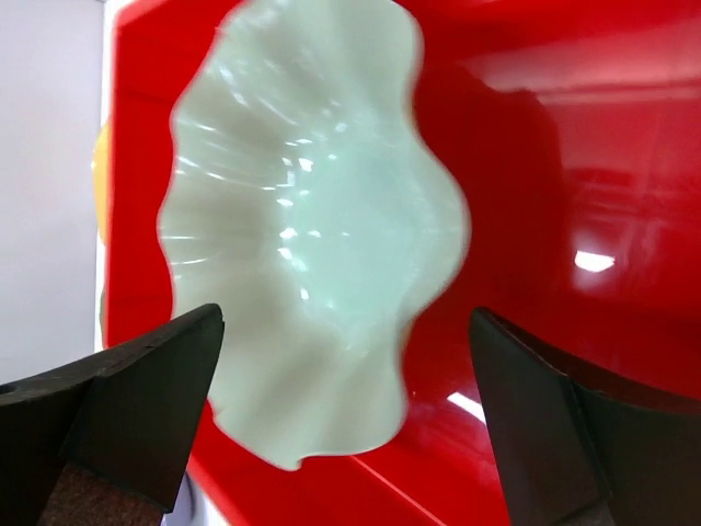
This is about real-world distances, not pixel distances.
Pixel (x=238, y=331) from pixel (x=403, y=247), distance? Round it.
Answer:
13 cm
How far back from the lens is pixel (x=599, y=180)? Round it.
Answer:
16 cm
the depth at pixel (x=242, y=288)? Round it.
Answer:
28 cm
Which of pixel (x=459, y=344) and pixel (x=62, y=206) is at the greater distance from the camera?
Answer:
Pixel (x=62, y=206)
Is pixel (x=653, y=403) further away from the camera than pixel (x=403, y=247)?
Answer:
Nope
